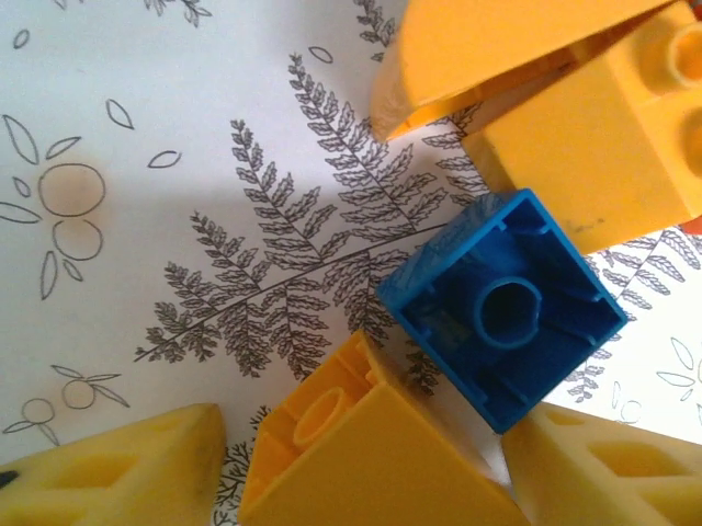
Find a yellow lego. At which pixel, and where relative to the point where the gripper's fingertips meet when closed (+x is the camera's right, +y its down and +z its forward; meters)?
(363,437), offset (0.000, -0.008, -0.029)

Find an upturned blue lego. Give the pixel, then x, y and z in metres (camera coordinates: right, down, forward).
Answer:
(505, 307), at (0.028, 0.008, 0.080)

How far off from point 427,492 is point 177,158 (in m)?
0.08

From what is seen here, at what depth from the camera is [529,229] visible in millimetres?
75

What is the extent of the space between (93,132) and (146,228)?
2.2 centimetres

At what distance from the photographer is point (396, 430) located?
65mm

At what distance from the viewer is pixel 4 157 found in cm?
8.4

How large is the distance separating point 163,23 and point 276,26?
2.2 centimetres

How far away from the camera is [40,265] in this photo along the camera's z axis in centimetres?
8.7

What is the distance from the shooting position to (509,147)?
80 millimetres

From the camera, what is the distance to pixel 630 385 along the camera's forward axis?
10.4 centimetres

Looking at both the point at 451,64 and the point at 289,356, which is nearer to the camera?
the point at 451,64

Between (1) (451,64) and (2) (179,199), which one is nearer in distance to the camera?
(1) (451,64)

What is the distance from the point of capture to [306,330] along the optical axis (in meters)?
0.10

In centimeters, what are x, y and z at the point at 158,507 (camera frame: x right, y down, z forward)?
(-2.8, 3.5, 6.1)

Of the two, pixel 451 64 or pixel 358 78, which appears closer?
pixel 451 64

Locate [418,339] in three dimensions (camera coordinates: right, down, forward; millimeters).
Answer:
(11, 13, 72)

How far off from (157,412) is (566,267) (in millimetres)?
88

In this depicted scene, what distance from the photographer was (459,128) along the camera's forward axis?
0.305ft
